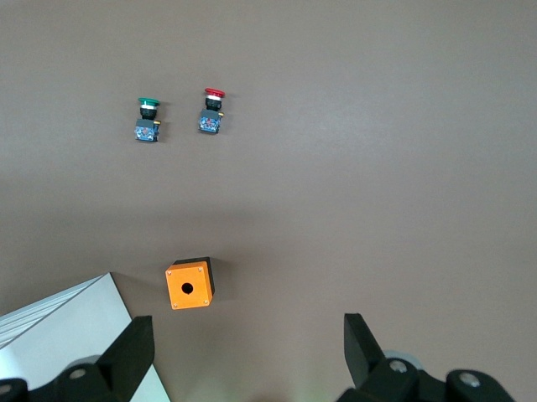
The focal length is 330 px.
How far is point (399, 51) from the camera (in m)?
0.601
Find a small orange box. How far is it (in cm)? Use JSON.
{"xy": [190, 285], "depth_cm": 61.6}
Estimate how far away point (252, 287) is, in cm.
66.9
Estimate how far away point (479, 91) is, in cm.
60.8
